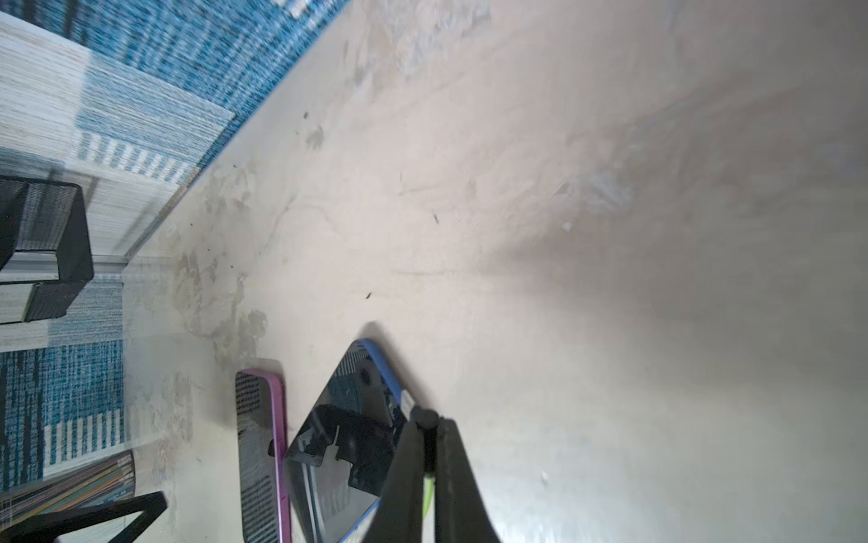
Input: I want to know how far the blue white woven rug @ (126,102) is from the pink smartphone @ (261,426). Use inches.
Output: 13.1 in.
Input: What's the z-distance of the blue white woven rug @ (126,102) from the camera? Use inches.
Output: 12.3 in.
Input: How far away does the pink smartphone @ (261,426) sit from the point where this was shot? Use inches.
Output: 10.5 in.
